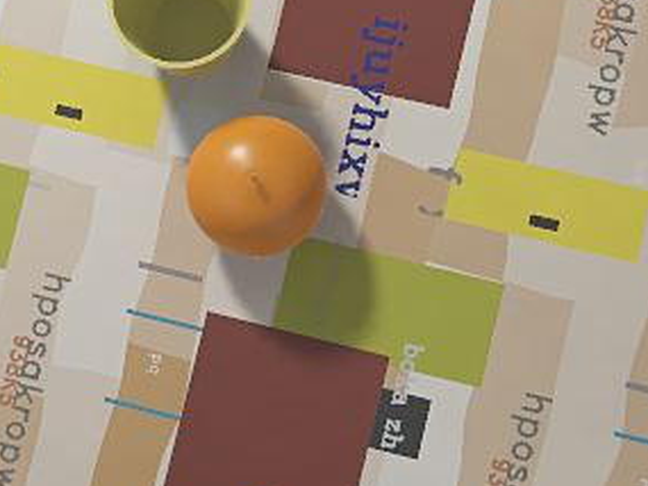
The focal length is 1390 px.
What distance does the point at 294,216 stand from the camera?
0.739m

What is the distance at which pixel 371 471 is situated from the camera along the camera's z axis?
78.9 cm

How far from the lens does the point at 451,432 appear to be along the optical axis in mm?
791

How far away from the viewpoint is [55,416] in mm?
788

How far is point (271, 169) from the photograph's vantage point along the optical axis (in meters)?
0.732

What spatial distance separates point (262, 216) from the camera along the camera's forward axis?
2.405 feet

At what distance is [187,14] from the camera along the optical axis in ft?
2.645
